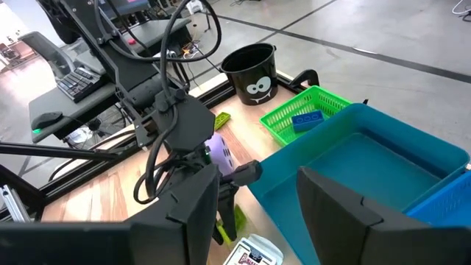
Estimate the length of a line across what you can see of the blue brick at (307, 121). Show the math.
Actual span ≈ 6.4 cm
Endpoints: (293, 124), (322, 118)
Apparent span = √((322 - 293)² + (124 - 118)²) = 30 px
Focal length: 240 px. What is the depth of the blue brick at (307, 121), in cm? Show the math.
Distance = focal length · actual span / apparent span = 240 · 6.4 / 30 = 51.2 cm
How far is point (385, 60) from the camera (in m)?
2.041
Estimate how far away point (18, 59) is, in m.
4.136
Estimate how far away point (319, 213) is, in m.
0.083
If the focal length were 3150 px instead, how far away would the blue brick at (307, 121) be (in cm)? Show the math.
Distance = focal length · actual span / apparent span = 3150 · 6.4 / 30 = 672.0 cm
